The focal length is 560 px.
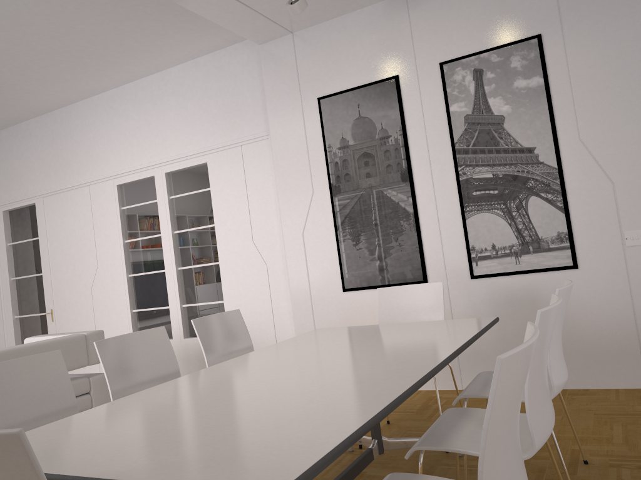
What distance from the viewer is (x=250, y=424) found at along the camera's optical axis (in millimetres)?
1627

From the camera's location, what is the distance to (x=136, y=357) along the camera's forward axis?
288 centimetres

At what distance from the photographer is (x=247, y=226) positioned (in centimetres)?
564

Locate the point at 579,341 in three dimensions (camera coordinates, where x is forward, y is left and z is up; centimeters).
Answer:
(407, -190, -83)

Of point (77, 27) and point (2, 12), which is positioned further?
point (77, 27)

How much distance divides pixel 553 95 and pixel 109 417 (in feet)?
12.1

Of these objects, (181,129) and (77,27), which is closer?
(77,27)

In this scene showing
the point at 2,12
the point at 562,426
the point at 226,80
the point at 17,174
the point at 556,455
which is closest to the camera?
the point at 556,455

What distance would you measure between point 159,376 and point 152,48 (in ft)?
12.3

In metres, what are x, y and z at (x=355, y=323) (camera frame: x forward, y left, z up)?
(4.91, -0.31, -0.84)

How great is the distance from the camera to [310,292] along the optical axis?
16.8 feet

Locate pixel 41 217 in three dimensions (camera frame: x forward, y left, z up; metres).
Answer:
(7.14, 3.59, 0.14)

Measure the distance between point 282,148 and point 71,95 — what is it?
9.91 ft

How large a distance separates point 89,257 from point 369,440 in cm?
488

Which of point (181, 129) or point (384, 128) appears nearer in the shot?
point (384, 128)

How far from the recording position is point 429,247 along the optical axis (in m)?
4.59

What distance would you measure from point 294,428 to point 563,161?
3.36 m

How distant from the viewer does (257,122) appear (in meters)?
5.58

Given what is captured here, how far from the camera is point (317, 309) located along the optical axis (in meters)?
5.09

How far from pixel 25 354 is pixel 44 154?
3.95 meters

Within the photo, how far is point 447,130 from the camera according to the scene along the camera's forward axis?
452cm

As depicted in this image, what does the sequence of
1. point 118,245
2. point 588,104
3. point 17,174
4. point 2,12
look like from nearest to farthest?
point 588,104, point 2,12, point 118,245, point 17,174

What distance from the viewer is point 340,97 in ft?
16.2
